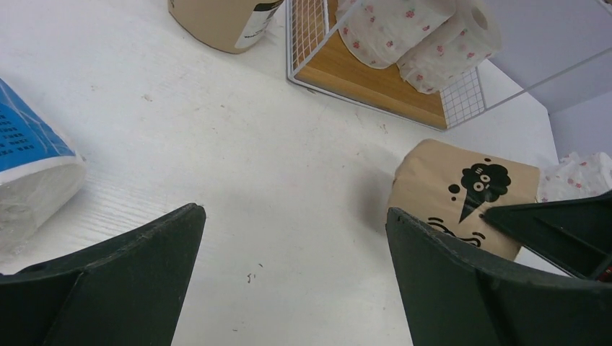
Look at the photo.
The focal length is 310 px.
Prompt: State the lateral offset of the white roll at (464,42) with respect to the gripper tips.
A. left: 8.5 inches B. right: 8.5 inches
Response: B

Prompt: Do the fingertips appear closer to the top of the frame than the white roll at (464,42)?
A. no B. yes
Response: A

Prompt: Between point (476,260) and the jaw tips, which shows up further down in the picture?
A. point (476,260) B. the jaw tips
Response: A

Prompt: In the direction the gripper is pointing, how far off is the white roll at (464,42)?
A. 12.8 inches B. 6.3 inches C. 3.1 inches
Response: A

